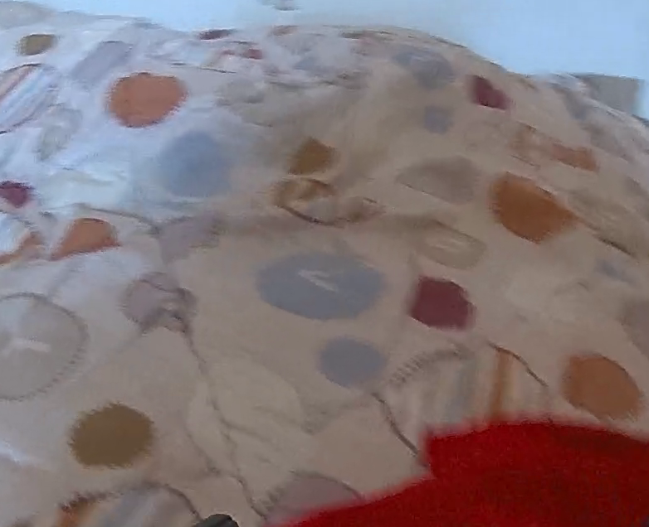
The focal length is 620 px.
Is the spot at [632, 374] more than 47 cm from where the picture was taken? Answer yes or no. no
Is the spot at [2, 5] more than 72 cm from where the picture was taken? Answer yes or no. no
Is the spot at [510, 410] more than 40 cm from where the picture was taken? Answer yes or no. no
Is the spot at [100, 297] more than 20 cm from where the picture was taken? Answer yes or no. yes
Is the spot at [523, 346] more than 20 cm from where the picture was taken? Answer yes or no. yes
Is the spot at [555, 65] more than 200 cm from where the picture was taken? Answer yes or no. no
